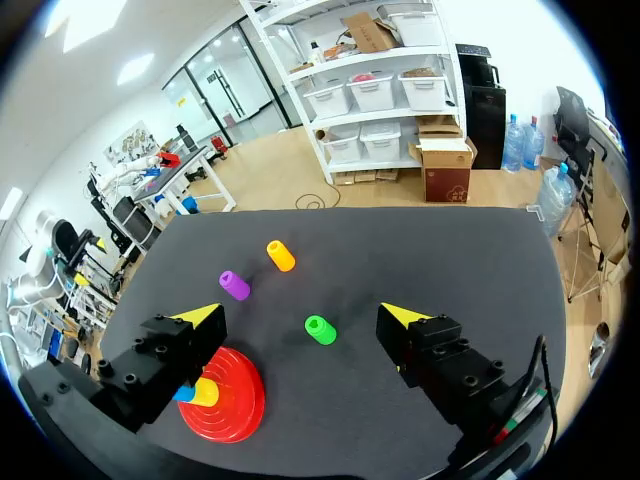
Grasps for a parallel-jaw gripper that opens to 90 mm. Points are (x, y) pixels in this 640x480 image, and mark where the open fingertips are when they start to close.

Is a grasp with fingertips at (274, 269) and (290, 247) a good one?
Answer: Yes

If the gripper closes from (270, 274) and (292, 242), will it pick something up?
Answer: Yes

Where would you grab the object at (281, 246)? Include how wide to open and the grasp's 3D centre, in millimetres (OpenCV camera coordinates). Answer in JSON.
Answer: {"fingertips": [[271, 266], [294, 249]], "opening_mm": 52, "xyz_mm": [-46, 43, 374]}

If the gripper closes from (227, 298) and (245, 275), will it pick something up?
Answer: Yes

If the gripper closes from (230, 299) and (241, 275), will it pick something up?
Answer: Yes

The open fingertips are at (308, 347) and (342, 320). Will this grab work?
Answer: Yes

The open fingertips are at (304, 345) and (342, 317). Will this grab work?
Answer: Yes

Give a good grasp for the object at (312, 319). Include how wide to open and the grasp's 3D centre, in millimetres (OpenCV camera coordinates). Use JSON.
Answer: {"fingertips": [[310, 344], [335, 318]], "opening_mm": 48, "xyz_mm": [19, 128, 254]}

